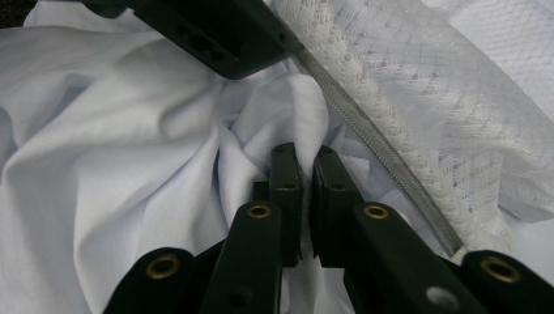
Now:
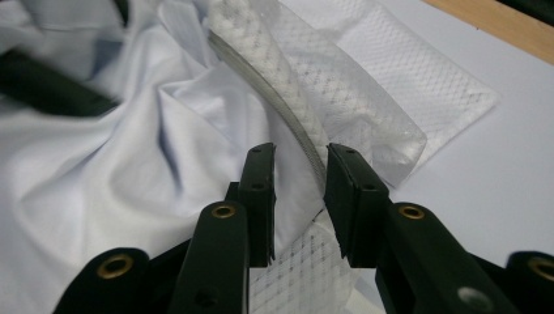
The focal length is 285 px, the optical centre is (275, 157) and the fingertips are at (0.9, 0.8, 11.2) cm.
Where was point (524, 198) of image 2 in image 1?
out of view
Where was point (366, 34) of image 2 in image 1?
[483, 16]
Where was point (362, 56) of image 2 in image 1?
[479, 45]
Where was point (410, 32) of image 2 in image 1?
[547, 12]
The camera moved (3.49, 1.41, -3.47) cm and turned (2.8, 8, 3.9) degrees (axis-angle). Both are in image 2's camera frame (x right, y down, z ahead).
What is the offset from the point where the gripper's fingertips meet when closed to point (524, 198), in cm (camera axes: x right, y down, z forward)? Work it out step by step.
Match in image 1: out of view, so can't triangulate
Depth ≈ 23.5 cm
Right of the camera ≈ 20.8 cm
Down from the camera ≈ 3.4 cm
Offset = (right, down, depth) - fingertips = (20.8, 3.4, 23.5) - (0.9, 0.8, 11.2) = (19.9, 2.6, 12.3) cm
Is that point where the fingertips would close? no
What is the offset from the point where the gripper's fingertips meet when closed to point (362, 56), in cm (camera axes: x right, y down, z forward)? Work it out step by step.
Match in image 1: (479, 45)
Lens distortion: small
Without the rotation = (479, 45) rotated by (-2.8, -8, -3.9) degrees = (414, 58)
Parallax in x = 414 - 362 = 52 px
Pixels from centre = 414 - 275 = 139 px
Depth = (focal length · move right - pixels from centre · move ahead) / parallax = (285 · 3.49 - 139 · (-3.47)) / 52 = (994.65 - (-482.33)) / 52 = 1476.98 / 52 = 28.4 cm
Right of the camera = (x - centre x) · depth / focal length = (362 - 275) · 28.4 / 285 = 8.7 cm
Down from the camera = (y - centre y) · depth / focal length = (56 - 157) · 28.4 / 285 = -10.1 cm
Offset = (right, down, depth) - fingertips = (8.7, -10.1, 28.4) - (0.9, 0.8, 11.2) = (7.8, -10.9, 17.2) cm
Is that point where the fingertips would close? no
